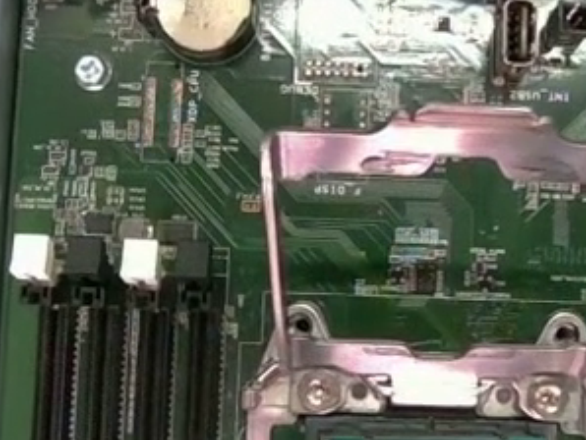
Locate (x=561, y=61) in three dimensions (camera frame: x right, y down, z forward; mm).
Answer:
(58, -34, 164)

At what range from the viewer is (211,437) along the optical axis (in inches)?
6.39

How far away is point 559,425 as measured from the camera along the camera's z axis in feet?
0.510

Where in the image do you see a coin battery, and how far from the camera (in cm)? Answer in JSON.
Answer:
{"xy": [205, 6], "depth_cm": 16.5}

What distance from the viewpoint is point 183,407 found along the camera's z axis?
163mm

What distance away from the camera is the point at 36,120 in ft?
0.567

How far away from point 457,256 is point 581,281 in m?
0.027

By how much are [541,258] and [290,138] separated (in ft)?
0.242

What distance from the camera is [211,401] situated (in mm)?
163

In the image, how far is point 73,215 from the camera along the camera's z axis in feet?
0.559

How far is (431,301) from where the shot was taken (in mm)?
162

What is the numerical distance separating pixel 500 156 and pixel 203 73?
0.079 metres

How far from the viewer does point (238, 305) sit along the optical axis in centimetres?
16.6

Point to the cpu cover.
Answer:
[470,152]

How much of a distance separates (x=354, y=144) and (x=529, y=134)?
0.025 meters

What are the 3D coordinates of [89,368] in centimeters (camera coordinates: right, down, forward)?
(-4.1, 3.0, 16.5)
